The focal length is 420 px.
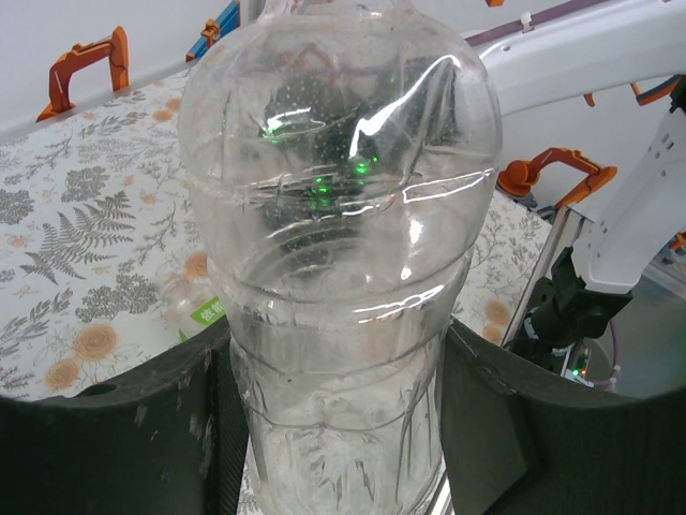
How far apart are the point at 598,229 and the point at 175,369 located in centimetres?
46.3

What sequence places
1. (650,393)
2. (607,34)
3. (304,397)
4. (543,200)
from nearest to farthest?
(304,397) → (607,34) → (650,393) → (543,200)

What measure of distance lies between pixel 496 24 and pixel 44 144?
71.1 cm

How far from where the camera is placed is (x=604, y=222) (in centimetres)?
42.5

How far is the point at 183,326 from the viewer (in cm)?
42.9

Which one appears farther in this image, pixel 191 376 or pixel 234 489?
pixel 234 489

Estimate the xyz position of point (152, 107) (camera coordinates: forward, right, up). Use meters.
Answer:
(0.684, -0.305, 0.247)

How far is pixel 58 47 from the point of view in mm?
599

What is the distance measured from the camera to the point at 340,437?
0.08 m

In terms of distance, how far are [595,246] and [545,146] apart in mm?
373

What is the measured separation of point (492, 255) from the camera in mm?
662

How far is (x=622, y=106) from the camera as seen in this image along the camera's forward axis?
64.3 cm

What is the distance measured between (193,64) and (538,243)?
2.352 feet

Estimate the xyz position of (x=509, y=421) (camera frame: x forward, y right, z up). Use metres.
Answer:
(0.069, 0.028, -0.027)

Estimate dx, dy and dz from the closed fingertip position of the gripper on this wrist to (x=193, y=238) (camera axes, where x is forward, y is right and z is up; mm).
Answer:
(401, -192, 45)

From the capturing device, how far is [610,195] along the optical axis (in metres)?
0.73

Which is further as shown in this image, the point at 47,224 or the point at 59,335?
the point at 47,224

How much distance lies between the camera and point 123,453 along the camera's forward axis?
0.06m

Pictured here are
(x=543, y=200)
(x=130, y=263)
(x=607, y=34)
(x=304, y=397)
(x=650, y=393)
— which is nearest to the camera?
(x=304, y=397)

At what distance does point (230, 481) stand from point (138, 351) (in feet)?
1.27

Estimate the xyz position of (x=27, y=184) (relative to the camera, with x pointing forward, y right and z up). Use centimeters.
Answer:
(54.0, -40.5, 9.7)

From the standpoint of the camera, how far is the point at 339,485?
8.4 centimetres

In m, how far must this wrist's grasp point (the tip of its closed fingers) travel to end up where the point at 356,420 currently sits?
0.07

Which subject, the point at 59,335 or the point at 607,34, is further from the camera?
the point at 59,335

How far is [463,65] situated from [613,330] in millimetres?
529

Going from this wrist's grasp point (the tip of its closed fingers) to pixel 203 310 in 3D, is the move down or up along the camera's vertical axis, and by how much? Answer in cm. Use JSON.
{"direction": "down", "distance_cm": 3.5}

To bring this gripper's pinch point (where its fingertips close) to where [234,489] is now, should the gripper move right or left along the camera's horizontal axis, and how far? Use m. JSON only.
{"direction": "left", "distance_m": 0.030}
